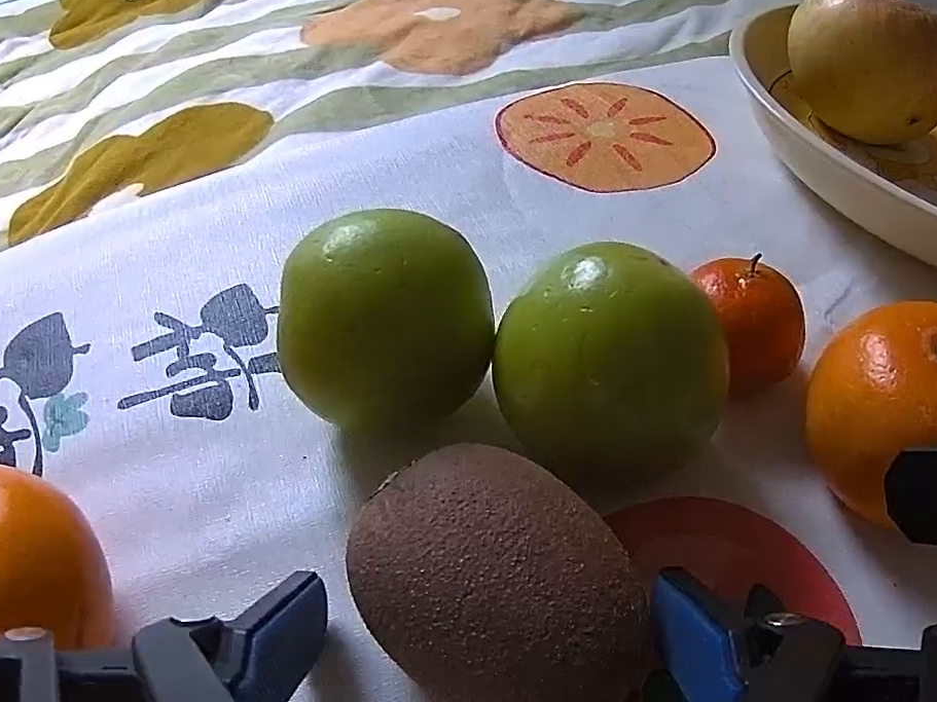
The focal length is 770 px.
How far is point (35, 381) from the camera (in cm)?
20.7
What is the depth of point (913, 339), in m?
0.155
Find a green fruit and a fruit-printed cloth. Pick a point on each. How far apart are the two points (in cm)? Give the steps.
Green fruit: at (611, 362), depth ≈ 15.4 cm
Fruit-printed cloth: at (194, 522), depth ≈ 17.8 cm
Difference across the image ≈ 10.4 cm
Depth difference = 17.8 − 15.4 = 2.4 cm
Distance = √(difference across the image² + depth difference²) = √(10.4² + 2.4²) = 10.7 cm
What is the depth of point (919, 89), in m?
0.234
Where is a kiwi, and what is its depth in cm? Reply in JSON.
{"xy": [502, 587], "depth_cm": 12.4}
